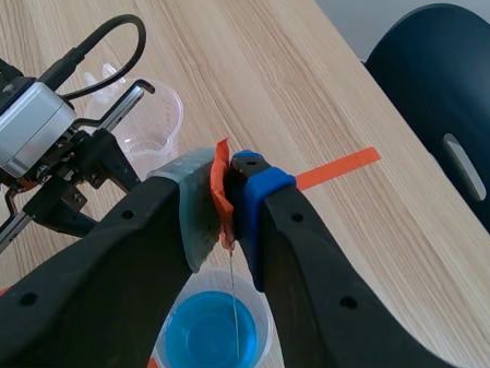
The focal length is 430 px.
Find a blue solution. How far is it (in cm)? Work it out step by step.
Pixel: (200, 333)
Opposite edges: (165, 340), (257, 340)
Span in pixels = 257 − 165 = 92 px
True span ≈ 8.1 cm
Depth = focal length × true span / span in pixels = 430 × 8.1 / 92 = 37.9 cm
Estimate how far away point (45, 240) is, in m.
0.436
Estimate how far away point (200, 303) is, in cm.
38.7
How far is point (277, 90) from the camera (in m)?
0.564
